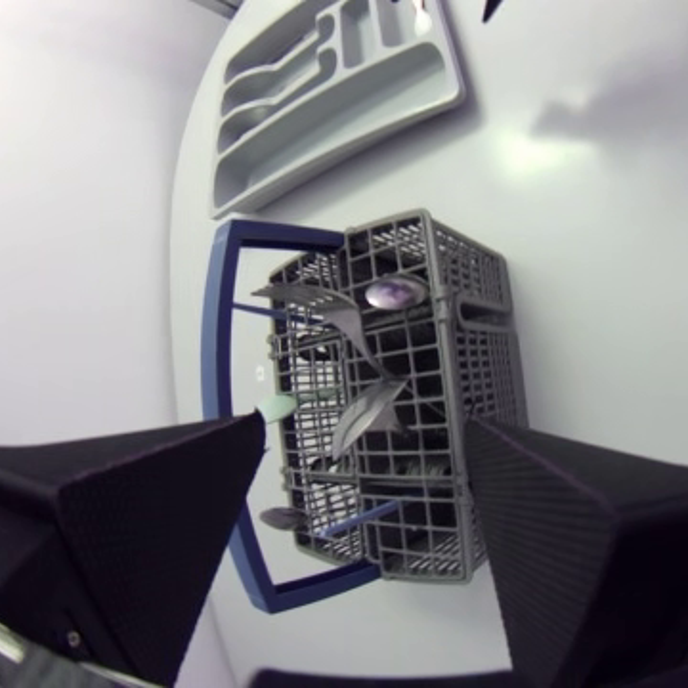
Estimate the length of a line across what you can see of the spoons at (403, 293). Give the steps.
Physical span ≈ 3.3 cm
Endpoints: (365, 293), (425, 293)
Span in the image = 425 − 365 = 60 px
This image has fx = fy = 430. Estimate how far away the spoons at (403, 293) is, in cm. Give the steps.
Distance from the camera = focal length × physical span ÷ span in the image = 430 × 3.3 ÷ 60 = 23.6 cm
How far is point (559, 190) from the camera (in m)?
0.312
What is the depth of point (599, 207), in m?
0.291
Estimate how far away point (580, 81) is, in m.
0.300
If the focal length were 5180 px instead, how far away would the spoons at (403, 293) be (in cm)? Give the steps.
Distance from the camera = focal length × physical span ÷ span in the image = 5180 × 3.3 ÷ 60 = 284.9 cm
